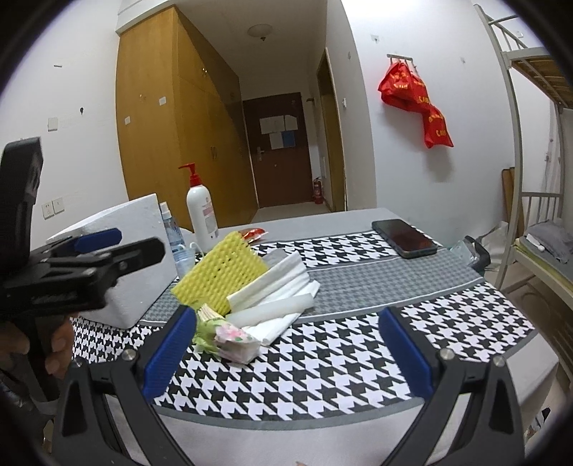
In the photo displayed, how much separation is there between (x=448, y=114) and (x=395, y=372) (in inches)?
67.05

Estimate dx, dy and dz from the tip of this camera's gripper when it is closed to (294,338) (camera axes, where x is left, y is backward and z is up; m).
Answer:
(-0.007, -0.088, -0.063)

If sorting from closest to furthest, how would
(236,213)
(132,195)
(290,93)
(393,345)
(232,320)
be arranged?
(393,345)
(232,320)
(132,195)
(236,213)
(290,93)

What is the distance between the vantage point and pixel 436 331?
179 millimetres

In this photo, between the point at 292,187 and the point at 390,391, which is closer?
the point at 390,391

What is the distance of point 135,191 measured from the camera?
1415mm

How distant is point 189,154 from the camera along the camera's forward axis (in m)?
1.46

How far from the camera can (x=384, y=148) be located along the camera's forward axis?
1.18 meters

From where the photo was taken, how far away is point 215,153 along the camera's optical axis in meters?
2.01

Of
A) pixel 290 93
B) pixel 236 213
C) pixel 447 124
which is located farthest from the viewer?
pixel 290 93

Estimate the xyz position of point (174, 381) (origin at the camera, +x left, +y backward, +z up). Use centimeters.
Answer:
(11.3, -16.8, -13.9)

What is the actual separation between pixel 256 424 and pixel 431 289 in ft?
0.84

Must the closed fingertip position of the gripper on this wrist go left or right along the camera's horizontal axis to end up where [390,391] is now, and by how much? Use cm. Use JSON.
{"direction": "right", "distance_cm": 8.5}

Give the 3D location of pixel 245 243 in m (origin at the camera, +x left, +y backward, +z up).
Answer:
(0.051, -0.268, 0.001)

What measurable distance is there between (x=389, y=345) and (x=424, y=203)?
1.54m

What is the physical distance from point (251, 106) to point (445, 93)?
10.582ft

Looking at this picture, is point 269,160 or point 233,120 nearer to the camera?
point 233,120

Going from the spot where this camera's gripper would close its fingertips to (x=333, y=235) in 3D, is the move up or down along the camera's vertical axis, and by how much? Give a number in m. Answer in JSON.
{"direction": "up", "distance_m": 0.055}

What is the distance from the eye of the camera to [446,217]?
132.2 cm

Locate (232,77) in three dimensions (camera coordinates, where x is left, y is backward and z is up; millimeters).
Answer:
(859, -2643, 2612)

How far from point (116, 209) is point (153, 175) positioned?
143.6cm

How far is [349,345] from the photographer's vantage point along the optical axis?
195 millimetres

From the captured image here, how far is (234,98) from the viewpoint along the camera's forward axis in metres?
2.81

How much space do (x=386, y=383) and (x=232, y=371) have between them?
0.14m

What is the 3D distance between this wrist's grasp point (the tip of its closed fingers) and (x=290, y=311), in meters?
0.12

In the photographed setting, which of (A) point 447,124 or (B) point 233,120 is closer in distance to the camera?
(A) point 447,124

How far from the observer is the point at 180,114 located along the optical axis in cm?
127.3
